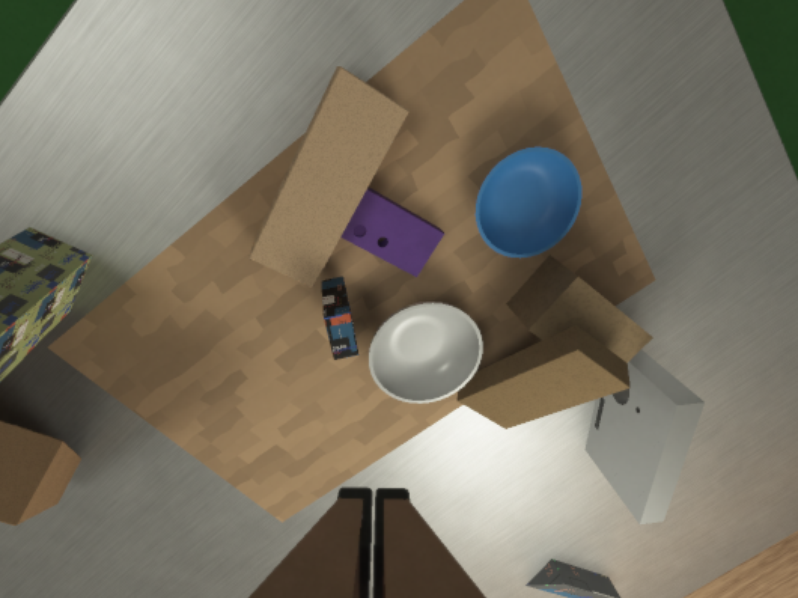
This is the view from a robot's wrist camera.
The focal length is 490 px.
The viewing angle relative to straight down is 26°.
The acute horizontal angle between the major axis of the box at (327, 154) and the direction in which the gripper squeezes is 61°.
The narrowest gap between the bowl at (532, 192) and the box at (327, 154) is 8 centimetres.
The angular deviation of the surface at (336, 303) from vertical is 0°.
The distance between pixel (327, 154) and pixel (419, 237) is 10 centimetres.
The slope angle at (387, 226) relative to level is 0°.
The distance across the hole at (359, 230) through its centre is 1 centimetre.
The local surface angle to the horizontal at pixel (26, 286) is 90°.
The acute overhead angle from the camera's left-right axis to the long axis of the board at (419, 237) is 32°.
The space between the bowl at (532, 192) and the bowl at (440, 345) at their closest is 5 centimetres.
